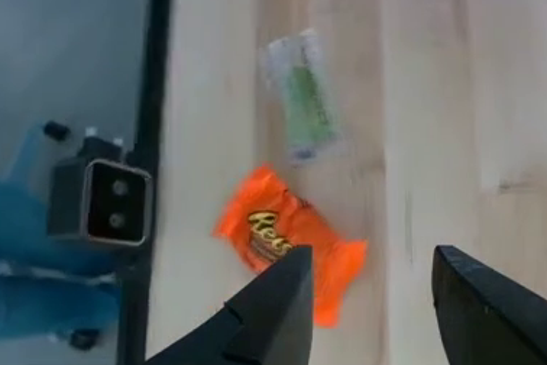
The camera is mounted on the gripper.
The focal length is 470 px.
tool tip to the green sweet	0.17 meters
